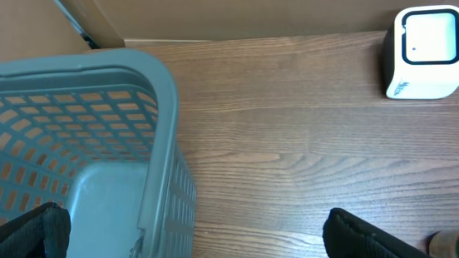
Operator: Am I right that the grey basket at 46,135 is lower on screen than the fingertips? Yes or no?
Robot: No.
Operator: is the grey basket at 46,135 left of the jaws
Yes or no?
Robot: Yes.
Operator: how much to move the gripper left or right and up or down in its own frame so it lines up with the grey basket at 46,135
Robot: 22.0 cm left and 11.9 cm down.
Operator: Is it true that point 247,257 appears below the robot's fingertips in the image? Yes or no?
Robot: Yes.
